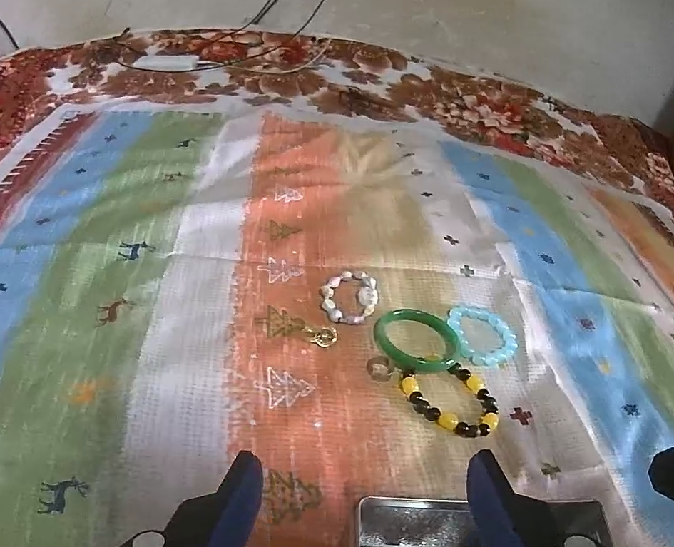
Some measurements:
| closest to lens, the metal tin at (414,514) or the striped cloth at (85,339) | metal tin |
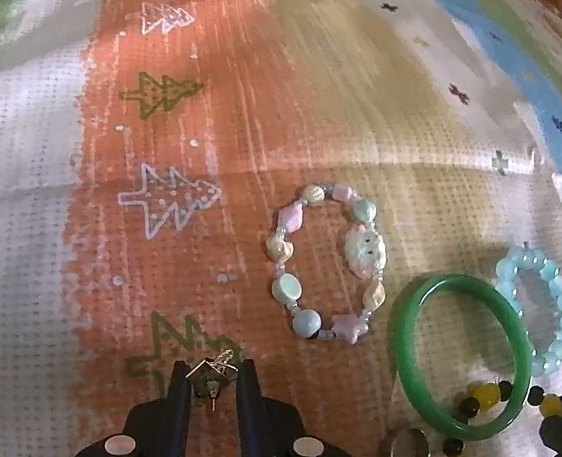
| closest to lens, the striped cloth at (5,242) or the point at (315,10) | striped cloth at (5,242) |
